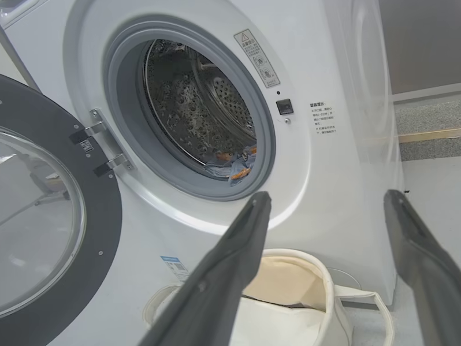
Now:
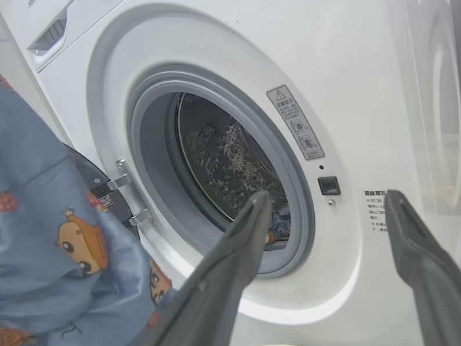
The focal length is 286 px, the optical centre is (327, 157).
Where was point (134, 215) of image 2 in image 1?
[110, 160]
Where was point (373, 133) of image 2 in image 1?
[313, 59]
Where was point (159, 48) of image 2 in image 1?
[138, 2]
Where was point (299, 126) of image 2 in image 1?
[260, 61]
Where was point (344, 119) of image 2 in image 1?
[292, 50]
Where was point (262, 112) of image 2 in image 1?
[230, 52]
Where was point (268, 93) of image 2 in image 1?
[235, 35]
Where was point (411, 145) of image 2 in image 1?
[338, 67]
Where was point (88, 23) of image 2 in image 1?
out of view
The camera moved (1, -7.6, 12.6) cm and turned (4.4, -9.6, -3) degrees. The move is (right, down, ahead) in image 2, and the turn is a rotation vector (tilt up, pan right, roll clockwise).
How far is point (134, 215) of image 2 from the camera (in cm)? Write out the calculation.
Same point in image 1: (110, 160)
Lens distortion: small
Corrected for the turn = (110, 160) rotated by (-4.4, 9.6, 3) degrees = (177, 172)
Parallax in x = 177 - 134 = 43 px
Pixels from centre = 177 - 327 = -150 px
Depth = (focal length * move right - pixels from centre * move ahead) / parallax = (286 * 1 - (-150) * 12.6) / 43 = (286 - (-1890)) / 43 = 2176 / 43 = 50.6 cm
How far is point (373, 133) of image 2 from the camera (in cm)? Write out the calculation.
Same point in image 1: (313, 59)
Lens distortion: small
Corrected for the turn = (313, 59) rotated by (-4.4, 9.6, 3) degrees = (365, 83)
Parallax in y = 83 - 133 = -50 px
Pixels from centre = 83 - 157 = -74 px
Depth = (focal length * move down - pixels from centre * move ahead) / parallax = (286 * (-7.6) - (-74) * 12.6) / (-50) = (-2173.6 - (-932.4)) / (-50) = -1241.2 / (-50) = 24.8 cm
